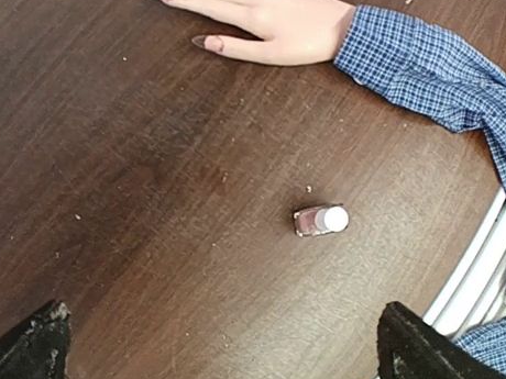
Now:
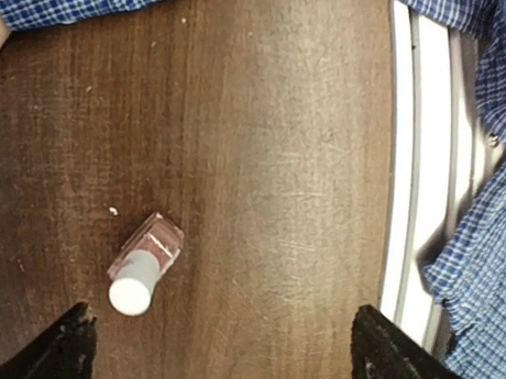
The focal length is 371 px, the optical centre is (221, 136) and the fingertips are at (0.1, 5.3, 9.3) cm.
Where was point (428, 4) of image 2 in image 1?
out of view
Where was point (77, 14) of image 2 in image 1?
[368, 82]
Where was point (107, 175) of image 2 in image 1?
[320, 168]
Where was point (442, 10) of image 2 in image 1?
out of view
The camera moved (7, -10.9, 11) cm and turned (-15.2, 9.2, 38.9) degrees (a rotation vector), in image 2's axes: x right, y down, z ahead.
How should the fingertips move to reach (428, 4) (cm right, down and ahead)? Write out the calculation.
Match in image 1: out of view, so can't triangulate
Depth ≈ 19.0 cm
Right of the camera ≈ 12.5 cm
Down from the camera ≈ -7.9 cm
From the fingertips = (right, down, depth) - fingertips = (12.5, -7.9, 19.0) - (0.1, 5.3, 9.3) = (12.4, -13.2, 9.7) cm
Between the fingers? no
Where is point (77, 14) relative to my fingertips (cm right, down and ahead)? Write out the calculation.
Match in image 1: (368, 82)
Lens distortion: too large to triangulate
Depth ≈ 16.2 cm
Right of the camera ≈ -6.9 cm
Down from the camera ≈ -5.8 cm
From the fingertips = (right, down, depth) - fingertips = (-6.9, -5.8, 16.2) - (0.1, 5.3, 9.3) = (-7.0, -11.1, 6.9) cm
Between the fingers? no
